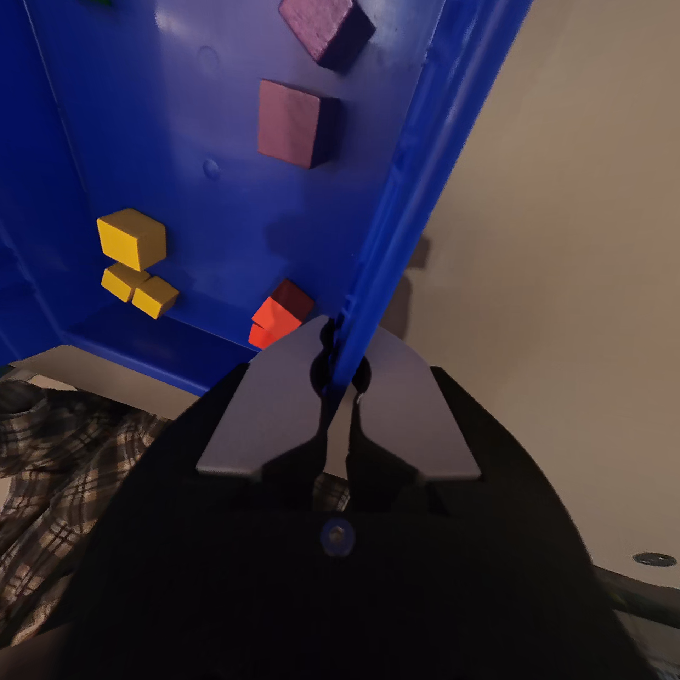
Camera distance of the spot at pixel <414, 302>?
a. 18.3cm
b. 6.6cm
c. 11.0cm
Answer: a
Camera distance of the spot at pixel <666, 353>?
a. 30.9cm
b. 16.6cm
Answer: b
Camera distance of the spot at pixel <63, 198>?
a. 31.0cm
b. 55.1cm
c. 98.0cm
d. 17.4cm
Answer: d
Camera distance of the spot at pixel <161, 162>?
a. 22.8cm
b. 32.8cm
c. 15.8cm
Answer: c
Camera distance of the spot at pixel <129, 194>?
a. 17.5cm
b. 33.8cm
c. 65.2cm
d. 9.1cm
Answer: a
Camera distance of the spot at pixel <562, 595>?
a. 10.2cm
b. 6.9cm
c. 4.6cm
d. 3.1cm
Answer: c
